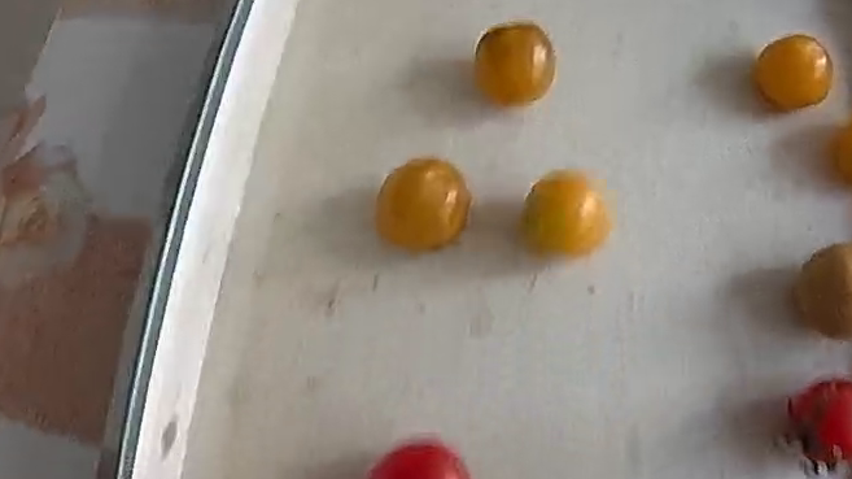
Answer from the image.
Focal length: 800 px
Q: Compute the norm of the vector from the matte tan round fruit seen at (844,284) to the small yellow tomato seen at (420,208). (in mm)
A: Straight line: 103 mm.
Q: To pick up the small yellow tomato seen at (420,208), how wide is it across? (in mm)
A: Probably around 22 mm.
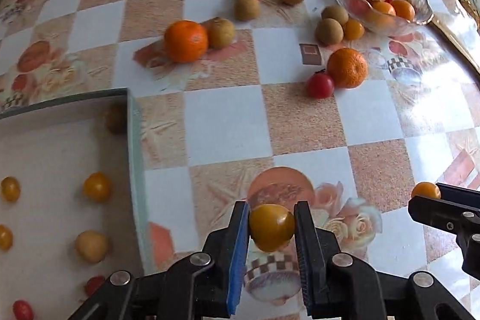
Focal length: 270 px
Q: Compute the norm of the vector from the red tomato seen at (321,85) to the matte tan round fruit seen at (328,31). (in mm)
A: Straight line: 62 mm.
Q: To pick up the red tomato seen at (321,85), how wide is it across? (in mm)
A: Probably around 24 mm.
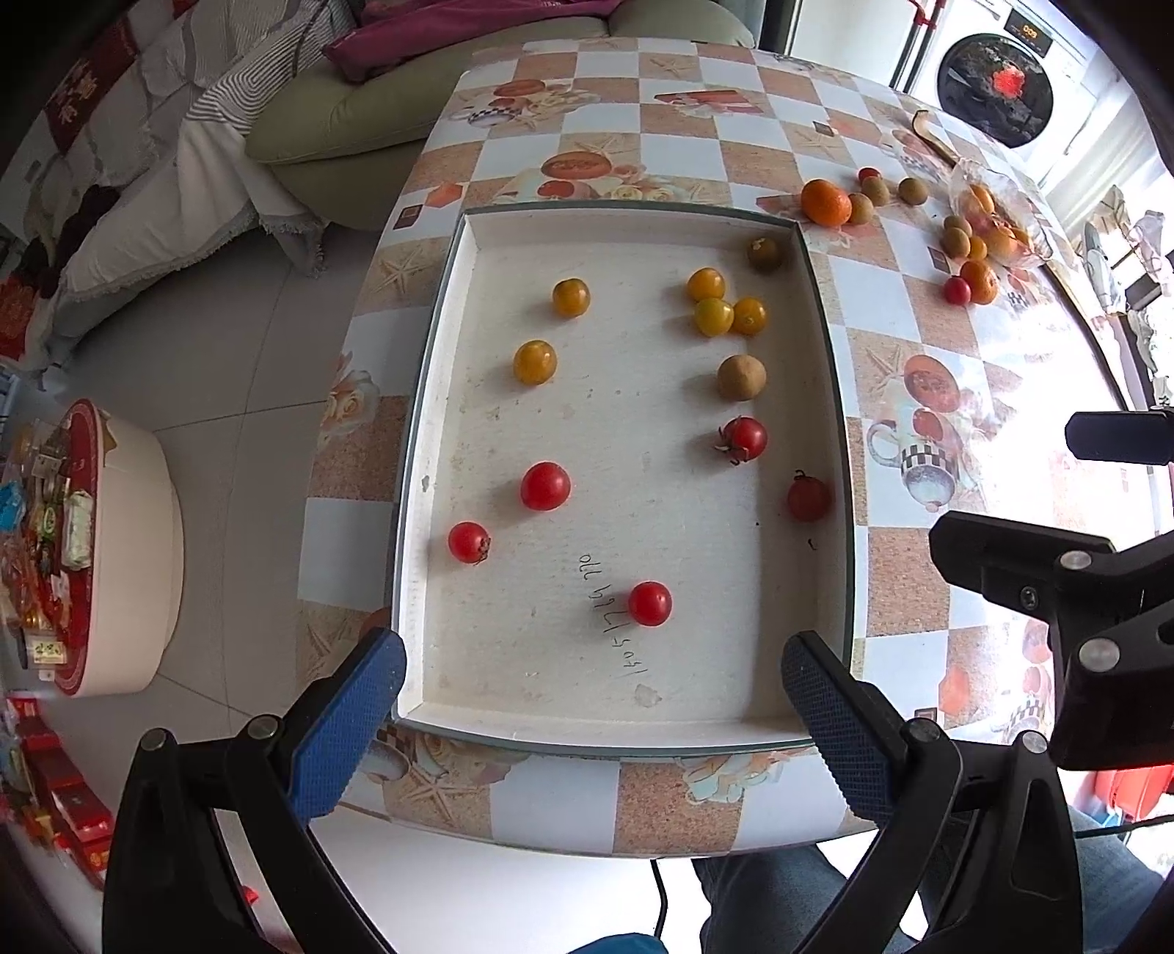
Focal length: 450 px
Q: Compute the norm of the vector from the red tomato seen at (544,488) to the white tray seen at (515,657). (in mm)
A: Straight line: 84 mm.
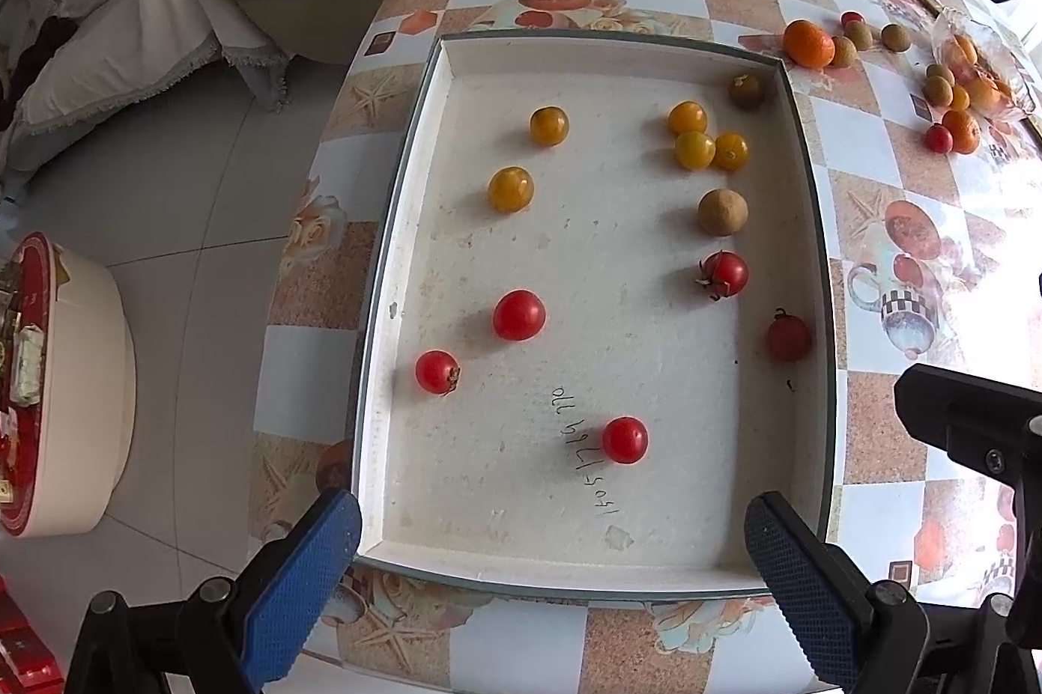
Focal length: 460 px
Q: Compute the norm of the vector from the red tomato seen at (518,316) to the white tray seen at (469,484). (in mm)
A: Straight line: 82 mm.
